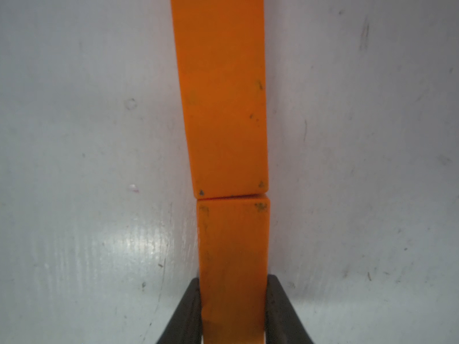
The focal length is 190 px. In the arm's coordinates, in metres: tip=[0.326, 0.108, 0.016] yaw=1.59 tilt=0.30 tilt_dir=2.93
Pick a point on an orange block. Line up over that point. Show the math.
Orange block: at (218, 27)
Where the gripper would land: (227, 288)
Gap right in the image: about -0.007 m
Gap up in the image: about 0.101 m
Image right, in the arm's axes = (cos(yaw), sin(yaw)) = (cos(1.59), sin(1.59)) = (-0.019, 1.000)
Image up, in the arm's axes = (-sin(yaw), cos(yaw)) = (-1.000, -0.019)
Move = gap right * image right + gap up * image up = -0.007 * (-0.019, 1.000) + 0.101 * (-1.000, -0.019) = (-0.101, -0.009) m
New position = tip + move = (0.326, 0.108) + (-0.101, -0.009) = (0.225, 0.099) m
Length of the move = sqrt((-0.101)^2 + (-0.009)^2) = 0.101 m
Lined up before the move (within 0.02 m)? 0.101 >= 0.02, so no
